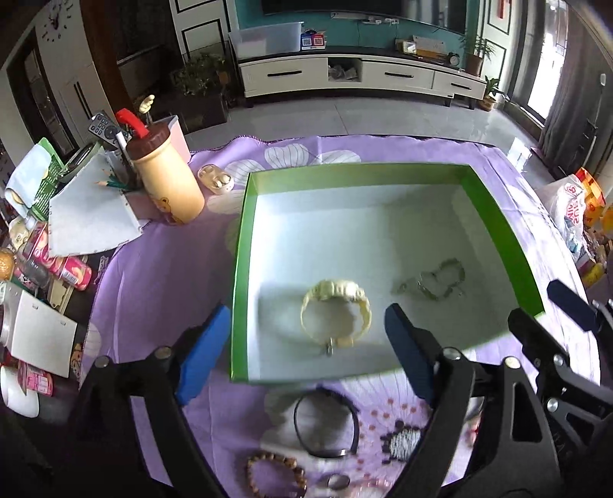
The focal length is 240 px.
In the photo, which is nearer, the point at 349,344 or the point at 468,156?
the point at 349,344

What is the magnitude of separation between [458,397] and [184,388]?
89 mm

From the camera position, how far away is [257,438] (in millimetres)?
157

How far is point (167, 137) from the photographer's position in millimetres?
227

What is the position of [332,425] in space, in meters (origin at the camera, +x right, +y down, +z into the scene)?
(0.023, 0.163, 0.163)

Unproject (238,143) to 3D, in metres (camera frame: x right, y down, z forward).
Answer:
(-0.124, -0.182, 0.392)

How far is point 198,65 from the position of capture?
1212mm

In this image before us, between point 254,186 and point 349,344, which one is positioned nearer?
point 349,344

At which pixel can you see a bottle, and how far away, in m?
(169, 179), 0.254 m

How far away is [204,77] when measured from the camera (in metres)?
1.30

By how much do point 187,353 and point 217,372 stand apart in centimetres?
15.4

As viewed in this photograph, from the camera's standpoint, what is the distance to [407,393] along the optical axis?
0.17m

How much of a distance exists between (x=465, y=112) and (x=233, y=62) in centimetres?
193.7

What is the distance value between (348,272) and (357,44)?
200.0cm

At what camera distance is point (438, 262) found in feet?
0.81

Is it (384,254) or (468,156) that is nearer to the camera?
(384,254)

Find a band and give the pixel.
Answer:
[326, 421]

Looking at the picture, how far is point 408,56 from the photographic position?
1231 mm

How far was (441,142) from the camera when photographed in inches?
15.72
